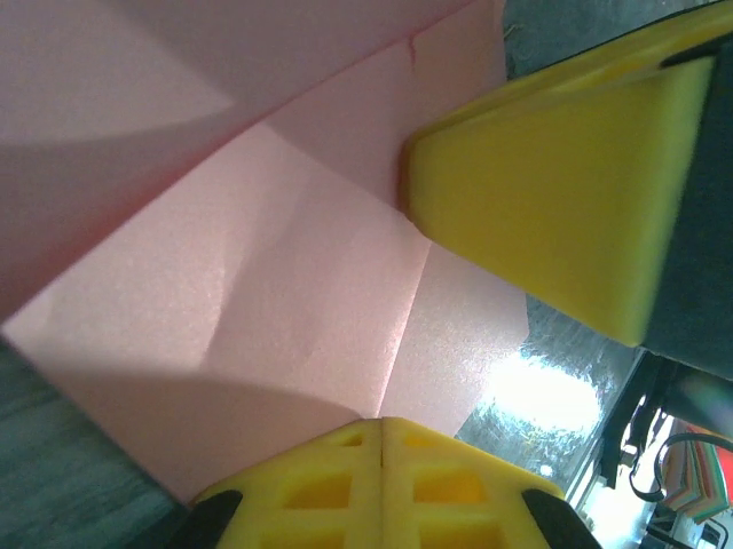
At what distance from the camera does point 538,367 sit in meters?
0.161

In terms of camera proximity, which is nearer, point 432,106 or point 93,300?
point 93,300

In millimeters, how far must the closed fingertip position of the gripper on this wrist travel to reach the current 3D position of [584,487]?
250

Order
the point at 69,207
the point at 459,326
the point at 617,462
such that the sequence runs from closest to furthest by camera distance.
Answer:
the point at 69,207, the point at 459,326, the point at 617,462

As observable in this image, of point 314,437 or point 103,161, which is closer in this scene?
point 103,161

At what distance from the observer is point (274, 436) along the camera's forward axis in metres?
0.074

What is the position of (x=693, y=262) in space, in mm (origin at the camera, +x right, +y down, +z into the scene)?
(39, -2, 54)

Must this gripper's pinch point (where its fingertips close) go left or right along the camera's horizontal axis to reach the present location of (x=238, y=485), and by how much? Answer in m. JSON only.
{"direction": "left", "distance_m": 0.021}

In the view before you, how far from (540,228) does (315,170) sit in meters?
0.033

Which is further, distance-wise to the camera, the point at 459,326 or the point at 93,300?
the point at 459,326

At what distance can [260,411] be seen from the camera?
7.1cm

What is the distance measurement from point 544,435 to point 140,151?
7.44 inches

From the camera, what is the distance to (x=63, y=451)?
0.167ft

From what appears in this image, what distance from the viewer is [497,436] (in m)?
0.148

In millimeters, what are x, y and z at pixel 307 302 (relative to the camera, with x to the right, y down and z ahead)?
(-10, 4, 72)

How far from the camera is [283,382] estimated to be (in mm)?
73

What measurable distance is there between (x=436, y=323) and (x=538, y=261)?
0.043 meters

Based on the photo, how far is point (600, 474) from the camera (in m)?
0.308

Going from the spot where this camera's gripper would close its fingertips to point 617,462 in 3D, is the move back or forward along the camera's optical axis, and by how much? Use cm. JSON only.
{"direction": "forward", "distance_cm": 20.3}

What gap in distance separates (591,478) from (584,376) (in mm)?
124

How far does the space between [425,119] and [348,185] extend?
22mm

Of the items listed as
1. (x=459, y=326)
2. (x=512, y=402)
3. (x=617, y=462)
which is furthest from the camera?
(x=617, y=462)

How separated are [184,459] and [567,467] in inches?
8.86

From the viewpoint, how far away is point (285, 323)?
7.0cm

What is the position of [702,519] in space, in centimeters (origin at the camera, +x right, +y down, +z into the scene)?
(49.4, 36.6, 66.5)

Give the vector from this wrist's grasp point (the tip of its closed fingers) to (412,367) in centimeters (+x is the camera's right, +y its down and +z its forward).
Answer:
(0.8, -1.4, 0.7)

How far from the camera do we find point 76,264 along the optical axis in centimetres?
4.7
